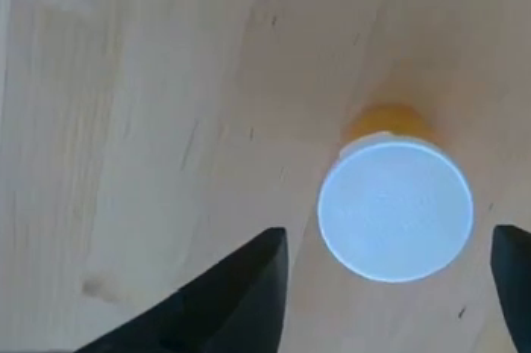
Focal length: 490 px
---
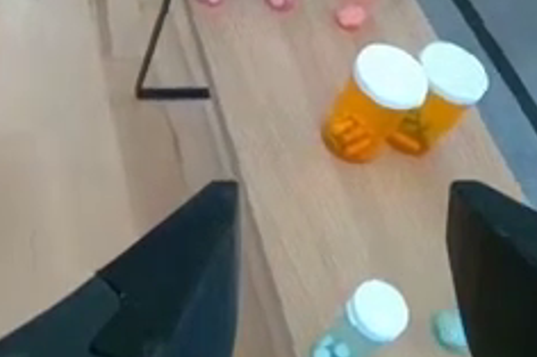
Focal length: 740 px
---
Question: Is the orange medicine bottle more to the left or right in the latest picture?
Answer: right

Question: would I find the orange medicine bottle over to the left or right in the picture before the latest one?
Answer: right

